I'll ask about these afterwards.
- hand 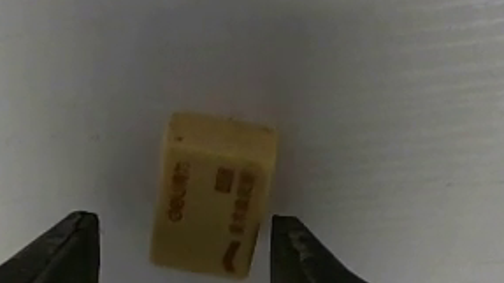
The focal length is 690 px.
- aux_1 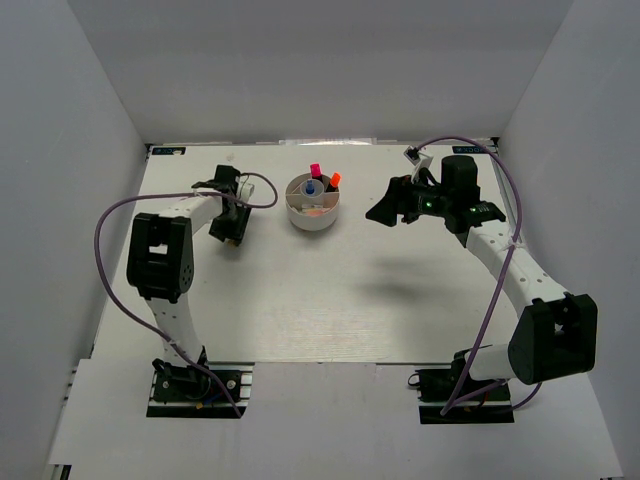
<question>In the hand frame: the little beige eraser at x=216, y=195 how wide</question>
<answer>Approximately 21 millimetres.</answer>
